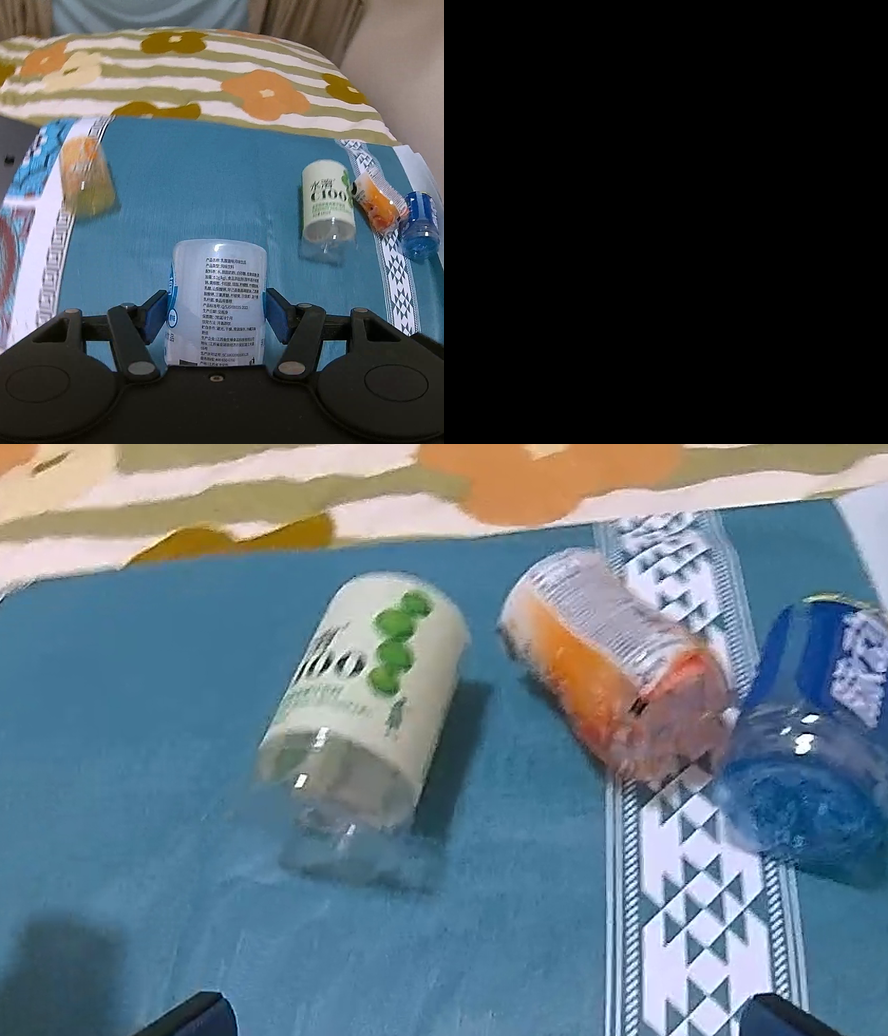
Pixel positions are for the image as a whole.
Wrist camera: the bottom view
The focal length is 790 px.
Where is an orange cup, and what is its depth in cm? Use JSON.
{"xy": [614, 672], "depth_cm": 27.2}
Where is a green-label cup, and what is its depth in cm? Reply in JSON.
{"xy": [371, 692], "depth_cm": 27.2}
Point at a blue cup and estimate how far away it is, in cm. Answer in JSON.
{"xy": [825, 723], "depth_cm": 24.1}
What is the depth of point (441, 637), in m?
0.298
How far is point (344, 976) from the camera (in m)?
0.278
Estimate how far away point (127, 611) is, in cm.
41.7
